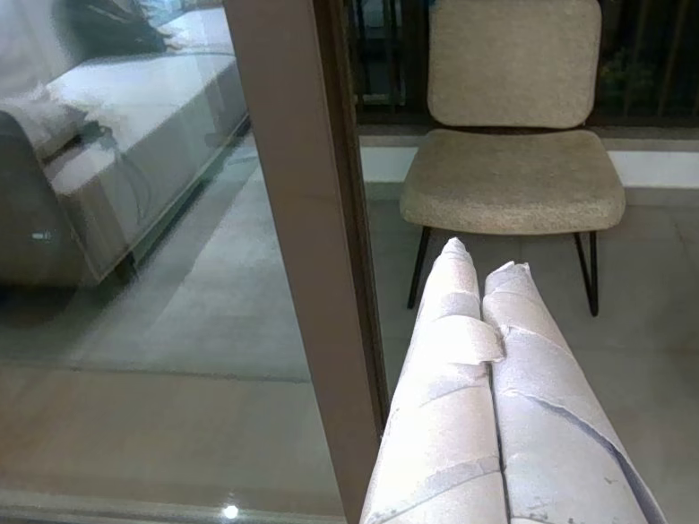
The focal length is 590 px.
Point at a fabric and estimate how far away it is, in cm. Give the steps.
Position in the image: (502, 184)
Edge pixels: (405, 181), (620, 183)
Apparent size = sqrt((620 - 405)**2 + (183 - 181)**2) = 215 px
Actual size ~ 63.3 cm
Depth = focal length * actual size / apparent size = 590 * 63.3 / 215 = 173.7 cm
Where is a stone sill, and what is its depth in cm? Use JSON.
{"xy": [637, 140], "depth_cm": 222.9}
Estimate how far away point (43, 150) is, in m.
0.662
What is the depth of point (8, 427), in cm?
107.8
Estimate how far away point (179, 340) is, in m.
0.861
